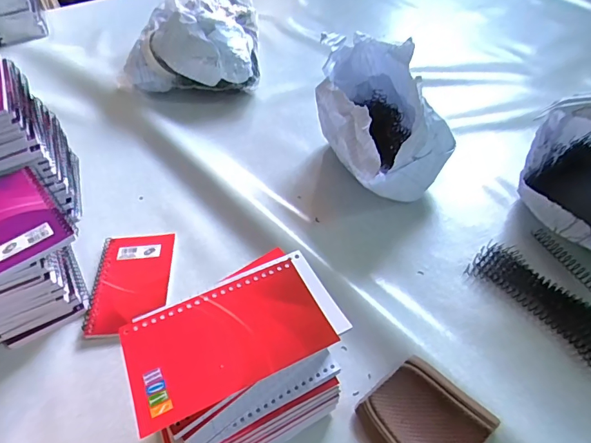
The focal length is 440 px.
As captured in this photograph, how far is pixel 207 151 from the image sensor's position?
0.653m

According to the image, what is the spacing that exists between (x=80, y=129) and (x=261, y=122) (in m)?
0.288

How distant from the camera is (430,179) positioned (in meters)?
0.540

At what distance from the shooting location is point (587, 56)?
720 millimetres

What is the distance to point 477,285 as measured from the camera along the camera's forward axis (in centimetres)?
46.6

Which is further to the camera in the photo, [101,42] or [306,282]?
[101,42]

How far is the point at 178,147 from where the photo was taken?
26.11 inches

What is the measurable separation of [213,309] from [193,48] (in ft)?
1.685

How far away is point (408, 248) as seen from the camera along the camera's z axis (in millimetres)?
511

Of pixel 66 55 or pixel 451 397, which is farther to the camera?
pixel 66 55

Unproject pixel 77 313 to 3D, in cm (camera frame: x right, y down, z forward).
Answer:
(-23.6, 9.9, 47.1)

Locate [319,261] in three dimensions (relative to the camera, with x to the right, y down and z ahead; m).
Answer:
(0.028, 0.046, 0.497)

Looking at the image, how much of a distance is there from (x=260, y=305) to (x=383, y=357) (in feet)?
0.568

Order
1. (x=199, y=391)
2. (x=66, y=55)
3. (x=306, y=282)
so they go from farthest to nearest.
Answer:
1. (x=66, y=55)
2. (x=306, y=282)
3. (x=199, y=391)

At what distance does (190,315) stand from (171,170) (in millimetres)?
370

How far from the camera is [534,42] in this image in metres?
0.846

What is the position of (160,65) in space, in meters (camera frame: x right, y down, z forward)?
(-0.221, -0.254, 0.711)

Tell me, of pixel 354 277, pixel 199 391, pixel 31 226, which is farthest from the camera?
pixel 354 277

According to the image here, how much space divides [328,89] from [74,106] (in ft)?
1.505

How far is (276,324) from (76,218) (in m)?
0.395

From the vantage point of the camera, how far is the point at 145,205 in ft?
1.908

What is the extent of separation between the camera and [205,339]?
0.288 m

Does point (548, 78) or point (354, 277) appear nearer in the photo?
point (354, 277)
